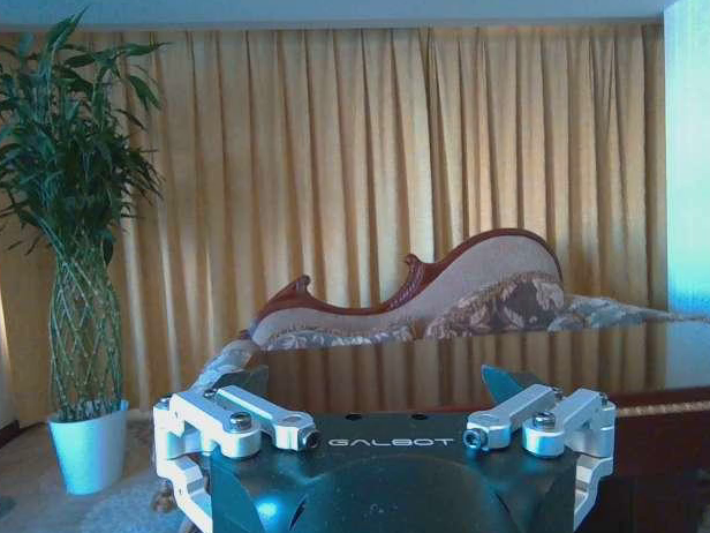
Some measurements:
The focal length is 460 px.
Question: What is the distance between the camera and pixel column 323, row 69? Round it. Say it as you would aloud.
Answer: Two hundred seventy-nine centimetres.

Question: Is pixel column 331, row 309 further away from the camera than pixel column 402, row 170?
Answer: No.

Question: What's the distance from my viewpoint to pixel column 324, row 111? Round it. Say it as you would aloud.
Answer: Two hundred eighty-one centimetres.

Question: Straight-line distance, pixel column 324, row 111 to pixel column 515, row 320? Round it. Say it as you would aloud.
Answer: One hundred sixty-eight centimetres.

Question: Quick one: depth of pixel column 515, row 320? Round it. Say it as you would aloud.
Answer: Two hundred ten centimetres.

Question: Distance of pixel column 671, row 107 from the lens? Round it. Say it as you would aloud.
Answer: Two hundred fifty-three centimetres.

Question: Guess how far pixel column 315, row 291 is from the lens. Round it. Say it as you would aloud.
Answer: Two hundred eighty-seven centimetres.

Question: If you measured straight from pixel column 402, row 170 to pixel column 331, row 309 with a ruler, what would you get? Round it. Say it as you would aloud.
Answer: One hundred eight centimetres.

